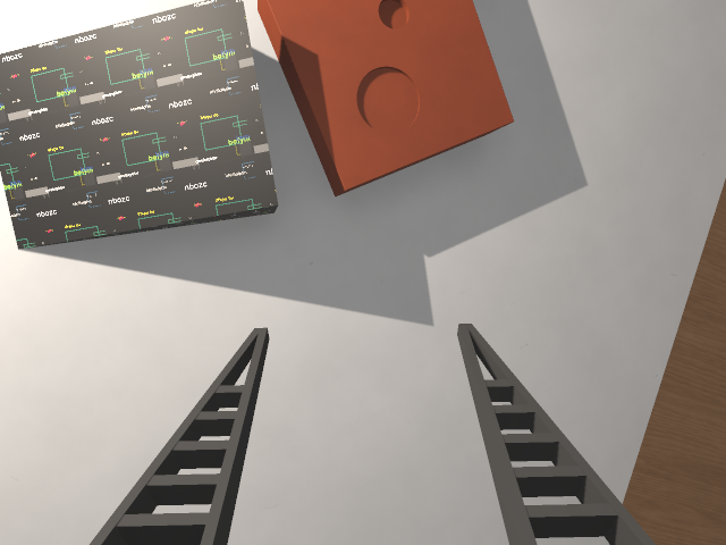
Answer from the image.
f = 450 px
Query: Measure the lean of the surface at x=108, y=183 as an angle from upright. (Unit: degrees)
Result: 68
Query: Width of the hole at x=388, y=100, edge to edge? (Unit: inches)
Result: 2.1
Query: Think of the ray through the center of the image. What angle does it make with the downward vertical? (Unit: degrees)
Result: 13
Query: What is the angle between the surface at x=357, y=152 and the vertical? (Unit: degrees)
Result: 90
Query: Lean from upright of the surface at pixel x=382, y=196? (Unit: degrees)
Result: 90
